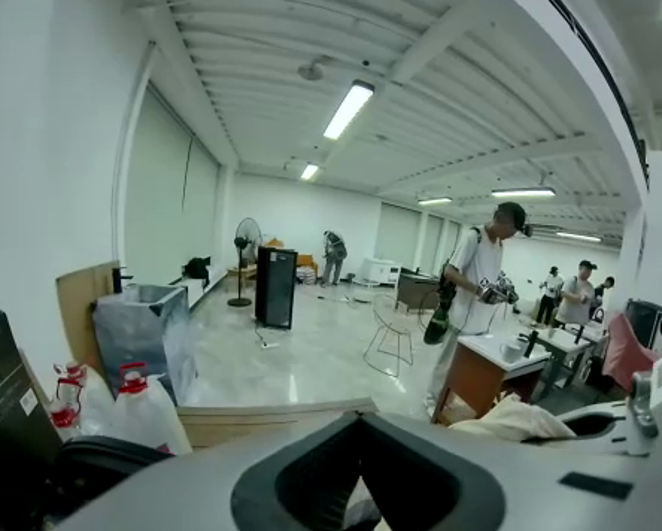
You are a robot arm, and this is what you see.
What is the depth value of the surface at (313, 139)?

Around 3.95 m.

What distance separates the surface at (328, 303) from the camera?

Around 4.51 m.

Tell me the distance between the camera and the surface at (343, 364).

Around 2.25 m.

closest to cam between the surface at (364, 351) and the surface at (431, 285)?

The surface at (364, 351).

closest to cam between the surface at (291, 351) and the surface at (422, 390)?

The surface at (422, 390).

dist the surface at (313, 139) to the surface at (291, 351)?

Around 3.59 m.

